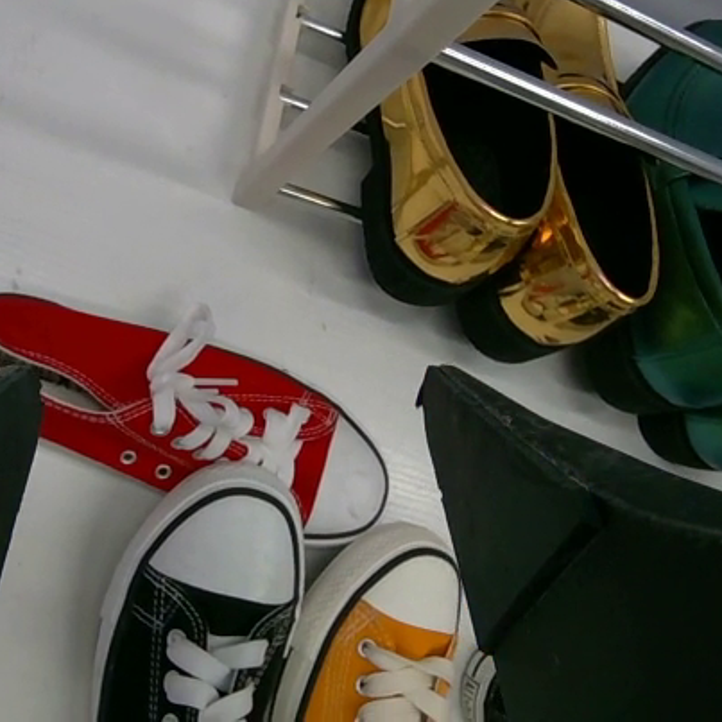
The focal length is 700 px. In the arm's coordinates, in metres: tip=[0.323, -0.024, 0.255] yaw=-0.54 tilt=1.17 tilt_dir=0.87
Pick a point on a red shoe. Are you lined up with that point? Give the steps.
Red shoe: at (135, 398)
Where the gripper would land, going straight down: (98, 437)
Offset right in the image ≈ 0.014 m
Offset up in the image ≈ 0.017 m
Image right, in the arm's axes = (cos(yaw), sin(yaw)) = (cos(-0.54), sin(-0.54)) = (0.858, -0.514)
Image up, in the arm's axes = (-sin(yaw), cos(yaw)) = (0.514, 0.858)
Move = offset right × image right + offset up × image up = 0.014 × (0.858, -0.514) + 0.017 × (0.514, 0.858) = (0.021, 0.007) m
Goal = tip + move = (0.323, -0.024) + (0.021, 0.007) = (0.344, -0.017) m
Length of the move = √(0.021² + 0.007²) = 0.022 m
Lined up (within 0.02 m)? 0.022 ≥ 0.02, so no
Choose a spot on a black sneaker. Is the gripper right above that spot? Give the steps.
Black sneaker: at (199, 613)
Where the gripper would land, going straight down: (98, 437)
Offset right in the image ≈ 0.045 m
Offset up in the image ≈ -0.078 m
Image right, in the arm's axes = (cos(yaw), sin(yaw)) = (cos(-0.54), sin(-0.54)) = (0.858, -0.514)
Image up, in the arm's axes = (-sin(yaw), cos(yaw)) = (0.514, 0.858)
Move = offset right × image right + offset up × image up = 0.045 × (0.858, -0.514) + (-0.078) × (0.514, 0.858) = (-0.001, -0.090) m
Goal = tip + move = (0.323, -0.024) + (-0.001, -0.090) = (0.322, -0.114) m
Length of the move = √((-0.001)² + (-0.090)²) = 0.090 m
Lined up (within 0.02 m)? 0.090 ≥ 0.02, so no
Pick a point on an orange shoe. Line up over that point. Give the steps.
Orange shoe: at (373, 645)
Where the gripper would land, going straight down: (98, 437)
Offset right in the image ≈ 0.137 m
Offset up in the image ≈ -0.101 m
Image right, in the arm's axes = (cos(yaw), sin(yaw)) = (cos(-0.54), sin(-0.54)) = (0.858, -0.514)
Image up, in the arm's axes = (-sin(yaw), cos(yaw)) = (0.514, 0.858)
Move = offset right × image right + offset up × image up = 0.137 × (0.858, -0.514) + (-0.101) × (0.514, 0.858) = (0.066, -0.157) m
Goal = tip + move = (0.323, -0.024) + (0.066, -0.157) = (0.389, -0.181) m
Length of the move = √(0.066² + (-0.157)²) = 0.170 m
Lined up already (within 0.02 m)? 0.170 ≥ 0.02, so no
